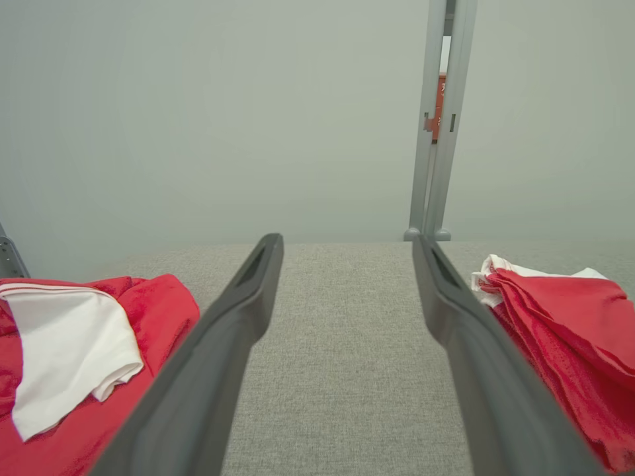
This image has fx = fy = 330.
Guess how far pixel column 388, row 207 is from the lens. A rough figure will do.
0.73 meters
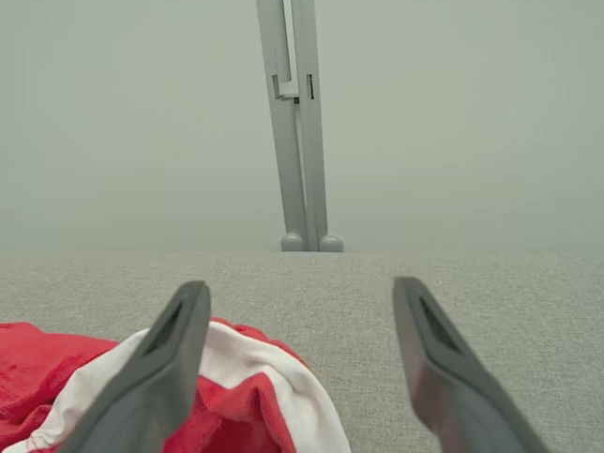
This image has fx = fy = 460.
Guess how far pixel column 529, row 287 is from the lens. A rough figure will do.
0.40 meters
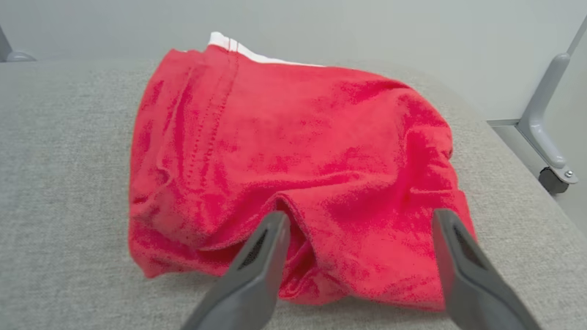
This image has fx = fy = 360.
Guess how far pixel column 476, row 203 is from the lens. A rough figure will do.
0.20 meters
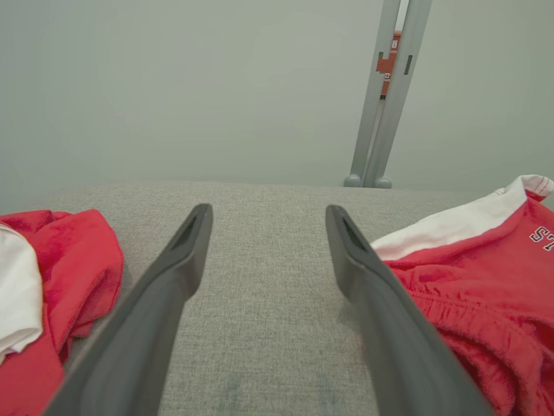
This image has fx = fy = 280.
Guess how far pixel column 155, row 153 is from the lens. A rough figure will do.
0.63 meters
